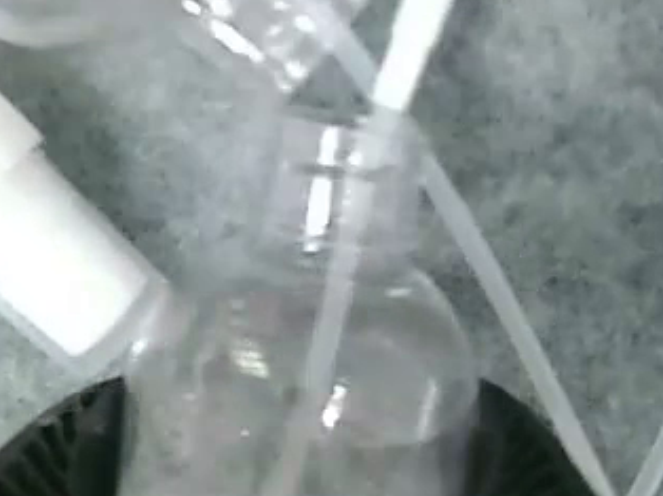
How far back from the lens is the spot at pixel (636, 338)? Answer: Approx. 6.2 in
camera to the spot at pixel (632, 465) distance pls Answer: Approx. 6.4 in
Along the viewing direction, how far away is the spot at pixel (598, 418)? Answer: Approx. 6.4 in
